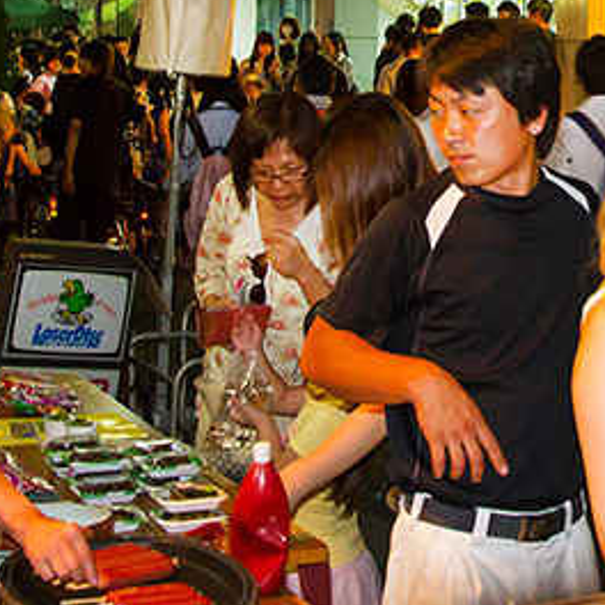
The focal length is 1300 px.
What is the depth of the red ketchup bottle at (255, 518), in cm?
287.3
